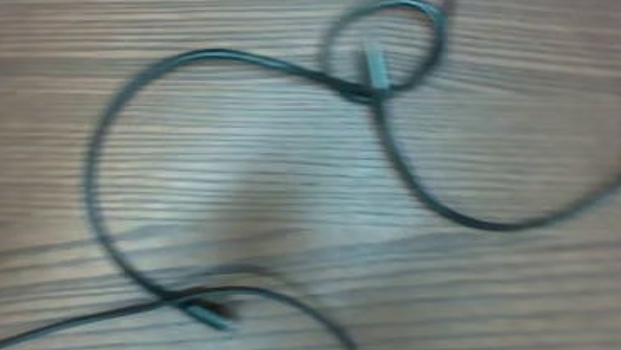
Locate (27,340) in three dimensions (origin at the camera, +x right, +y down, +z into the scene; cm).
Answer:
(-16.1, 9.4, 29.6)

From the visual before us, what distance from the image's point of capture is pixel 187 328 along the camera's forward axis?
300 mm

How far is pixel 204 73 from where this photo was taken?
1.018 ft

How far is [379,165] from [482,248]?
7.4 cm

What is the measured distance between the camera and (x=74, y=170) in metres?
0.303

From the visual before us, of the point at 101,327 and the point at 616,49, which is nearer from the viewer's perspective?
the point at 101,327

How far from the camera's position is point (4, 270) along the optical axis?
298 millimetres

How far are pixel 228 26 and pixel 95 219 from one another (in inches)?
5.22

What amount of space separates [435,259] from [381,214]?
0.040 metres

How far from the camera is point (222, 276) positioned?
0.303 m

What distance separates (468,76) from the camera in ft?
1.039

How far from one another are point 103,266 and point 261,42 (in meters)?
0.155

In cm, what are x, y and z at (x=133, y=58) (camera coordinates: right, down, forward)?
(-10.0, -6.6, 30.9)

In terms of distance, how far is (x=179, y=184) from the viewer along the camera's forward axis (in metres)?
0.305

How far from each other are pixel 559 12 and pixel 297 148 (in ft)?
0.546

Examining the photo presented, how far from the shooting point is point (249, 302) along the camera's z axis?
0.303m

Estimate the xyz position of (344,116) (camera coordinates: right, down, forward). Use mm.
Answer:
(19, -32, 312)

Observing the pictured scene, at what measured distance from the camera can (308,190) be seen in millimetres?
308

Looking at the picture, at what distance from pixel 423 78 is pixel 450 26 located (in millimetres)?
33
